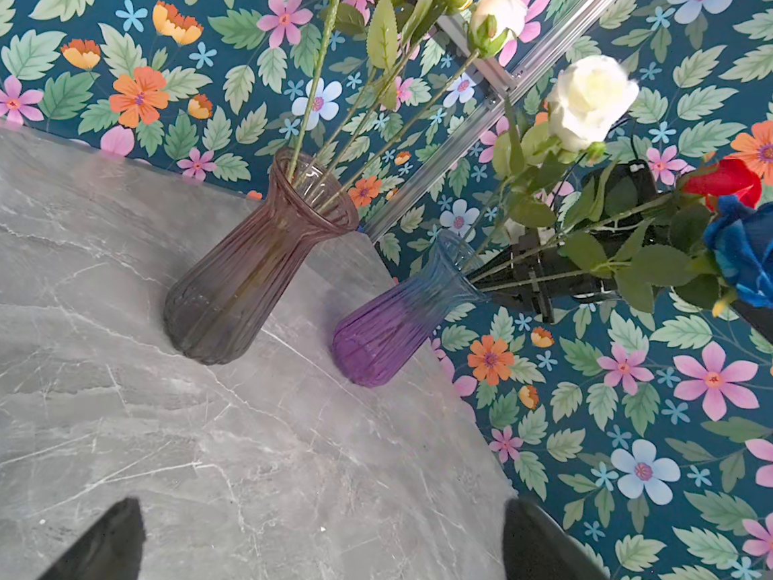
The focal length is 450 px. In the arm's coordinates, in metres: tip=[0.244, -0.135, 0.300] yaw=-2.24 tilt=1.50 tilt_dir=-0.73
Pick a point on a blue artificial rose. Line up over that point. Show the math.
Blue artificial rose: at (763, 276)
Spot straight below the gripper: below the image
Error right in the image ≈ 0.345 m
Error up in the image ≈ 0.250 m
Image right, in the arm's axes = (cos(yaw), sin(yaw)) = (cos(-2.24), sin(-2.24)) = (-0.620, -0.784)
Image up, in the arm's axes = (-sin(yaw), cos(yaw)) = (0.784, -0.620)
Move = error right × image right + error up × image up = 0.345 × (-0.620, -0.784) + 0.250 × (0.784, -0.620) = (-0.018, -0.425) m
Goal = tip + move = (0.244, -0.135) + (-0.018, -0.425) = (0.226, -0.560) m
Distance to move = √((-0.018)² + (-0.425)²) = 0.425 m
Lined up to begin with (within 0.02 m)? 0.425 ≥ 0.02, so no
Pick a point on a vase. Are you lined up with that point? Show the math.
Vase: at (221, 301)
Spot straight below the gripper: below the image
Error right in the image ≈ 0.023 m
Error up in the image ≈ 0.304 m
Image right, in the arm's axes = (cos(yaw), sin(yaw)) = (cos(-2.24), sin(-2.24)) = (-0.620, -0.784)
Image up, in the arm's axes = (-sin(yaw), cos(yaw)) = (0.784, -0.620)
Move = error right × image right + error up × image up = 0.023 × (-0.620, -0.784) + 0.304 × (0.784, -0.620) = (0.224, -0.207) m
Goal = tip + move = (0.244, -0.135) + (0.224, -0.207) = (0.468, -0.342) m
Distance to move = √(0.224² + (-0.207)²) = 0.305 m
Lined up (within 0.02 m)? 0.305 ≥ 0.02, so no
